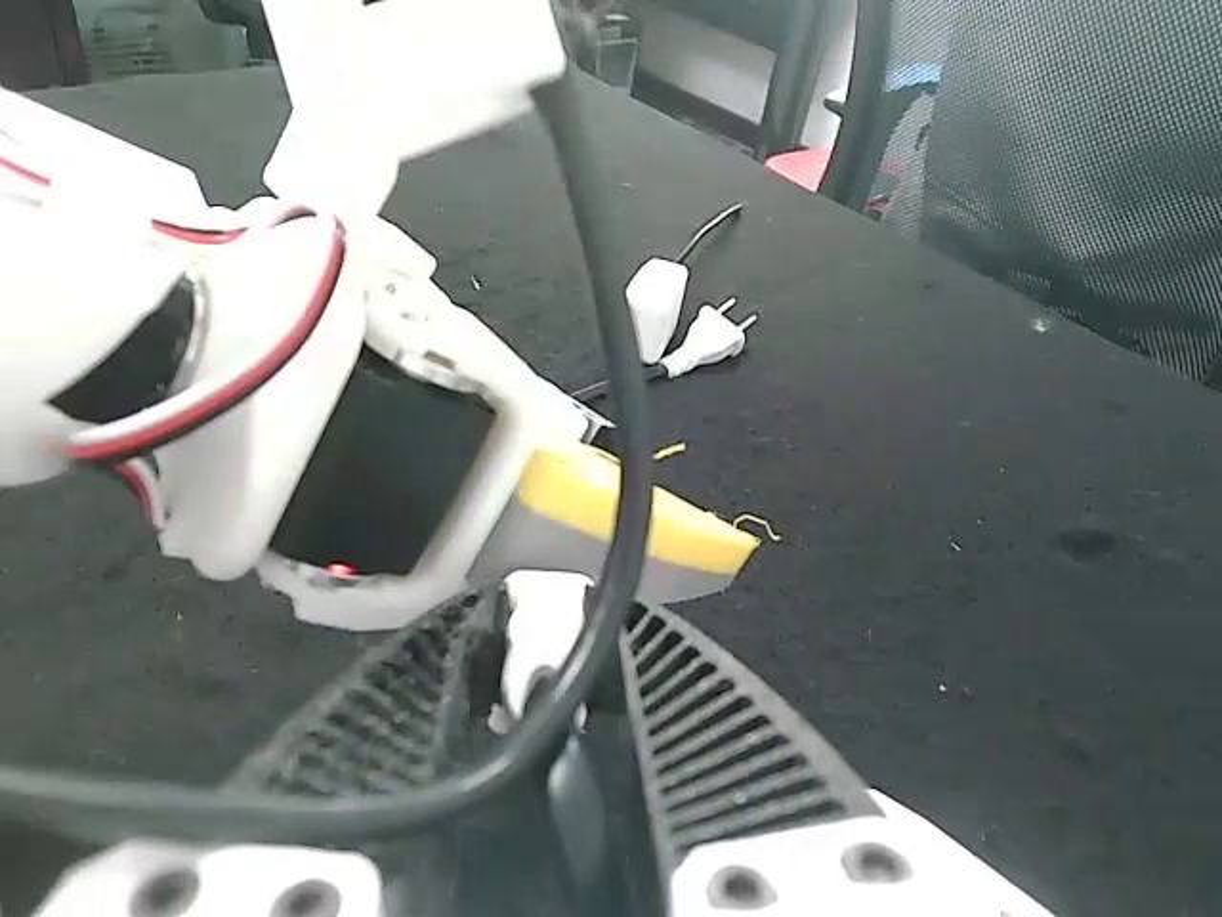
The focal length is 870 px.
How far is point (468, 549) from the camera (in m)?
0.131
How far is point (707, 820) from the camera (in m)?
0.082
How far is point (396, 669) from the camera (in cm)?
10.1
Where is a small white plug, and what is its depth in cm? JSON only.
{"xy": [715, 339], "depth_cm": 37.8}
